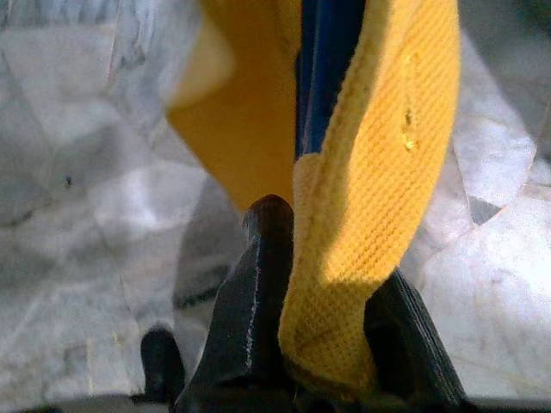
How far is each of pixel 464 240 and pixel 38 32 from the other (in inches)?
43.28

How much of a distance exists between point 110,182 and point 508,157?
811 millimetres

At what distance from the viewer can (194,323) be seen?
26.08 inches

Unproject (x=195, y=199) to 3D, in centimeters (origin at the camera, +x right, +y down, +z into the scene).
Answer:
(-16.7, -0.6, 71.5)

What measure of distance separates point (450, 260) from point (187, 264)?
0.502 m

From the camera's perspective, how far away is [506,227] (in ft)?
2.101

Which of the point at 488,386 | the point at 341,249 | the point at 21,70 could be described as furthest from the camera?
the point at 21,70

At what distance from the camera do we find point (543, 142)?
662 millimetres

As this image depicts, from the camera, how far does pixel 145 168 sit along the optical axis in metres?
0.745

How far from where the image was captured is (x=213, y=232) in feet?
2.279

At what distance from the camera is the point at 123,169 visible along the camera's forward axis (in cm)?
75.1

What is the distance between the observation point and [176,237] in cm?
70.2

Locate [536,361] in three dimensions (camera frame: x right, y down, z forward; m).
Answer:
(0.450, 0.276, 0.597)

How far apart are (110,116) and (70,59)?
0.204 metres

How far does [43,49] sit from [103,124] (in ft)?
0.939

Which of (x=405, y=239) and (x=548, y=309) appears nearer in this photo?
(x=405, y=239)

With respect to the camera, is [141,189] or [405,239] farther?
[141,189]

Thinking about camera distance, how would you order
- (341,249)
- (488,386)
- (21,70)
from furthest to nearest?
(21,70)
(488,386)
(341,249)

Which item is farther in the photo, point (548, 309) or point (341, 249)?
point (548, 309)

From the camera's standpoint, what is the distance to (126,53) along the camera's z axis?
2.685 feet

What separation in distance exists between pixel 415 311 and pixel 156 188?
72.5 centimetres

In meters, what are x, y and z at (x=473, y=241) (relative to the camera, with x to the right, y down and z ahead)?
(0.366, 0.073, 0.642)

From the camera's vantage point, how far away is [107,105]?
79.7cm
